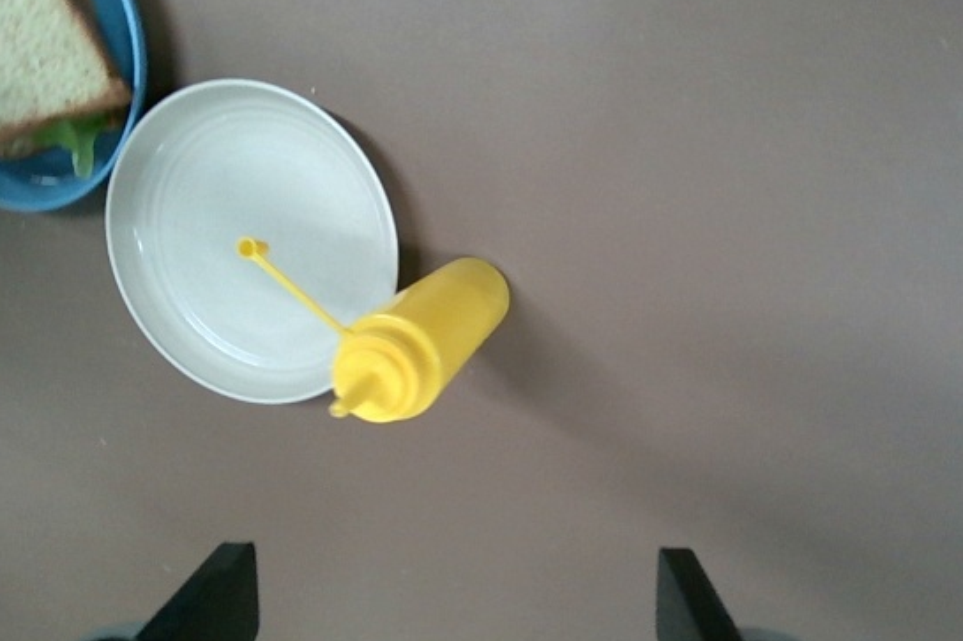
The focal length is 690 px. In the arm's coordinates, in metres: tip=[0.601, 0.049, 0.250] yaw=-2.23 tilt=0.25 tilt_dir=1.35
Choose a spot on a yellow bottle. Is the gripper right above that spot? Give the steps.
Yellow bottle: pixel (400, 354)
Where the gripper would land: (581, 322)
Gap right in the image ≈ -0.056 m
Gap up in the image ≈ 0.020 m (as if seen from straight overhead; perspective puts the point's pixel below the landing spot)
Image right, in the arm's axes = (cos(yaw), sin(yaw)) = (cos(-2.23), sin(-2.23)) = (-0.612, -0.790)
Image up, in the arm's axes = (-sin(yaw), cos(yaw)) = (0.790, -0.612)
Move = gap right * image right + gap up * image up = -0.056 * (-0.612, -0.790) + 0.020 * (0.790, -0.612) = (0.050, 0.032) m
New position = tip + move = (0.601, 0.049) + (0.050, 0.032) = (0.651, 0.081) m
Distance to move = sqrt(0.050^2 + 0.032^2) = 0.059 m
Lined up (within 0.02 m)? 0.059 >= 0.02, so no
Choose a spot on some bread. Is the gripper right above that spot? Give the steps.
Bread: pixel (27, 64)
Where the gripper would land: (581, 322)
Gap right in the image ≈ -0.315 m
Gap up in the image ≈ 0.154 m
Image right, in the arm's axes = (cos(yaw), sin(yaw)) = (cos(-2.23), sin(-2.23)) = (-0.612, -0.790)
Image up, in the arm's axes = (-sin(yaw), cos(yaw)) = (0.790, -0.612)
Move = gap right * image right + gap up * image up = -0.315 * (-0.612, -0.790) + 0.154 * (0.790, -0.612) = (0.314, 0.155) m
New position = tip + move = (0.601, 0.049) + (0.314, 0.155) = (0.915, 0.204) m
Distance to move = sqrt(0.314^2 + 0.155^2) = 0.350 m
Lined up (within 0.02 m)? 0.350 >= 0.02, so no
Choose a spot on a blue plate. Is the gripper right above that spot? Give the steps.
Blue plate: pixel (37, 182)
Where the gripper would land: (581, 322)
Gap right in the image ≈ -0.361 m
Gap up in the image ≈ 0.086 m
Image right, in the arm's axes = (cos(yaw), sin(yaw)) = (cos(-2.23), sin(-2.23)) = (-0.612, -0.790)
Image up, in the arm's axes = (-sin(yaw), cos(yaw)) = (0.790, -0.612)
Move = gap right * image right + gap up * image up = -0.361 * (-0.612, -0.790) + 0.086 * (0.790, -0.612) = (0.289, 0.233) m
New position = tip + move = (0.601, 0.049) + (0.289, 0.233) = (0.890, 0.282) m
Distance to move = sqrt(0.289^2 + 0.233^2) = 0.371 m
Lined up (within 0.02 m)? 0.371 >= 0.02, so no
